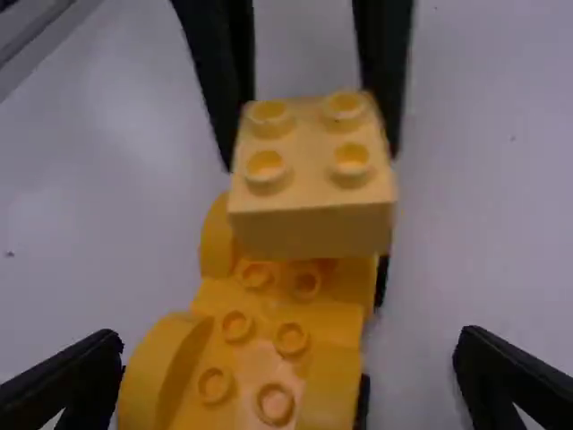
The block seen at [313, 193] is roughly 3.1 cm across.
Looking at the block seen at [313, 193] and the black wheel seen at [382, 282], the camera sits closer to the block.
